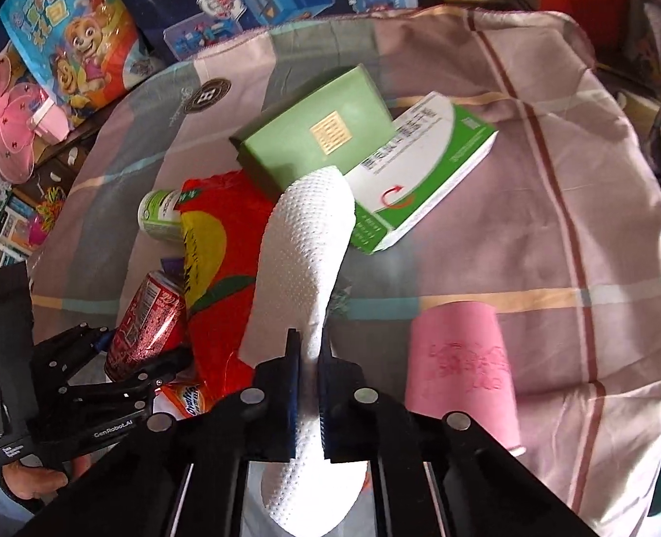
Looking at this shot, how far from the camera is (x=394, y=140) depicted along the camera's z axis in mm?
217

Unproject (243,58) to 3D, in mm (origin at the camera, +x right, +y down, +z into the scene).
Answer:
(-125, -319, 358)

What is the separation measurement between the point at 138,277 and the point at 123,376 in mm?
126

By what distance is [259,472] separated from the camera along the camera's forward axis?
17.7 centimetres

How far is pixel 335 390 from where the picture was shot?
3.33 inches

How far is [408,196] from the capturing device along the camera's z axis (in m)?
0.197

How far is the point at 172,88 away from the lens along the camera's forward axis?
1.253 ft

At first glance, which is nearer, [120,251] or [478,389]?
[478,389]

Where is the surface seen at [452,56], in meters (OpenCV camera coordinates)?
(0.156, -0.256, 0.274)

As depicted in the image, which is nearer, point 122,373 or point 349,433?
point 349,433

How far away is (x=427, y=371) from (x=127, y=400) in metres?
0.175

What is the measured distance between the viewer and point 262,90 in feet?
1.093

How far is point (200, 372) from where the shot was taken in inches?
6.49

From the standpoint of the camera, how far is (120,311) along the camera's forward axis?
10.03 inches

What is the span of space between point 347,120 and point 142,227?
0.677 feet

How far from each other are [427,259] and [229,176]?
171mm

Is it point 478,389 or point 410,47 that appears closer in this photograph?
point 478,389

